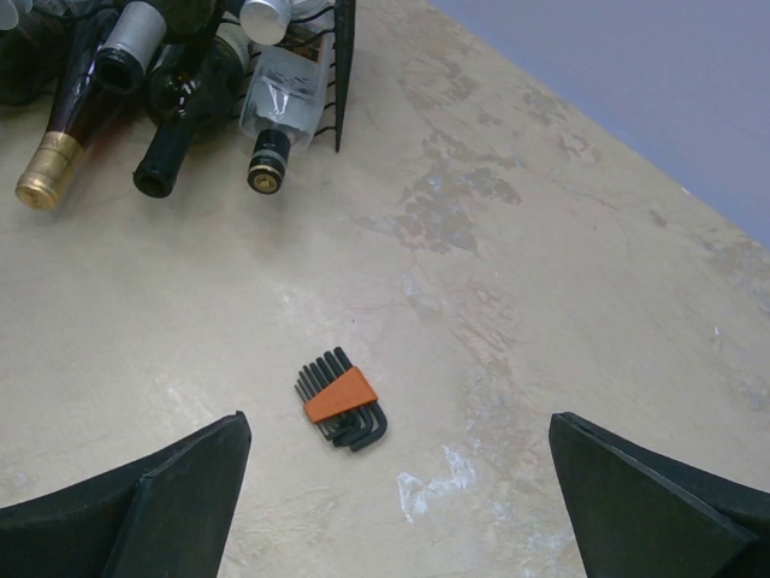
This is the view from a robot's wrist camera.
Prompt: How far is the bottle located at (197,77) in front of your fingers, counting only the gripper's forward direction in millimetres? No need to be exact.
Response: 387

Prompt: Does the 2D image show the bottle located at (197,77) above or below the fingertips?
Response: above

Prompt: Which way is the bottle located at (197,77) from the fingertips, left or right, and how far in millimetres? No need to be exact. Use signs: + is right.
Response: -178

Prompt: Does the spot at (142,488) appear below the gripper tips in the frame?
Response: yes

